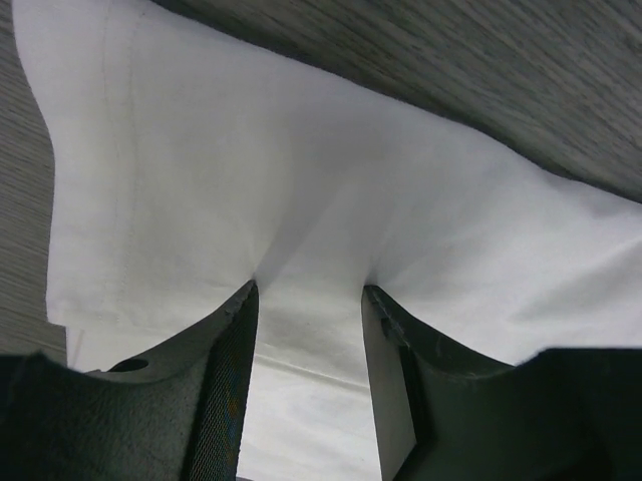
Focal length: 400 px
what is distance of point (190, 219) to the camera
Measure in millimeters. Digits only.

130

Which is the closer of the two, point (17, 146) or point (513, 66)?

point (513, 66)

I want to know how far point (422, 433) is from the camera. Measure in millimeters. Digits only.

67

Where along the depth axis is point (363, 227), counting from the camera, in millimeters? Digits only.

128

